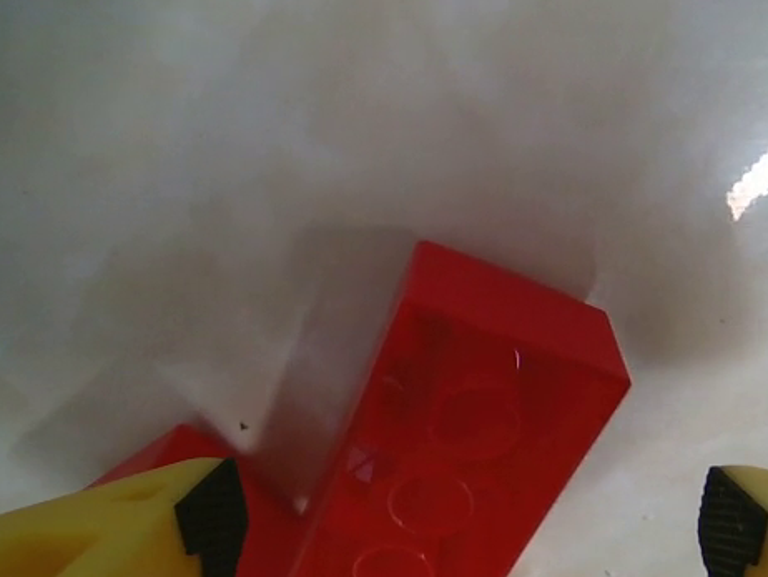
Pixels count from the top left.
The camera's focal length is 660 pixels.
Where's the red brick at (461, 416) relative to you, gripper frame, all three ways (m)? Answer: 0.002 metres to the left, then 0.014 metres up, then 0.001 metres forward.
